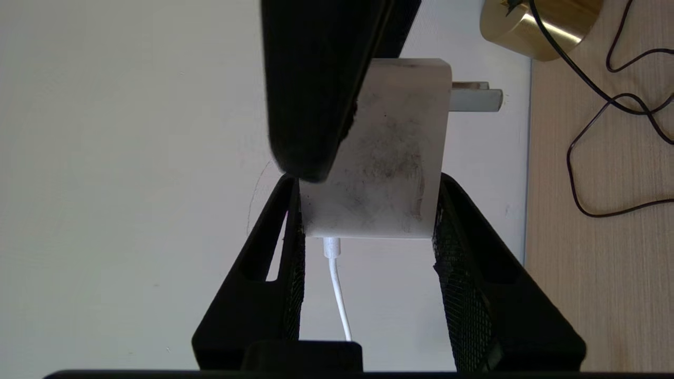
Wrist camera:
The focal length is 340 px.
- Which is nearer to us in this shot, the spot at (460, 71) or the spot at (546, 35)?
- The spot at (546, 35).
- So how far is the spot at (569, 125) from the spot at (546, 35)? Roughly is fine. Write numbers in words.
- Twelve centimetres.
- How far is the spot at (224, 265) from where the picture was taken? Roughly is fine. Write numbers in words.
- Thirty-eight centimetres.
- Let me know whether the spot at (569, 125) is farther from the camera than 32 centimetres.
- Yep.
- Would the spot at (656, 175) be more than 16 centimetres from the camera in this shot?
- Yep.
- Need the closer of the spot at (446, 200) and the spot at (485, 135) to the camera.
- The spot at (446, 200).
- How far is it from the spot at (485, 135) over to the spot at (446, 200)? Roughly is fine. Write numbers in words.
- Forty-five centimetres.
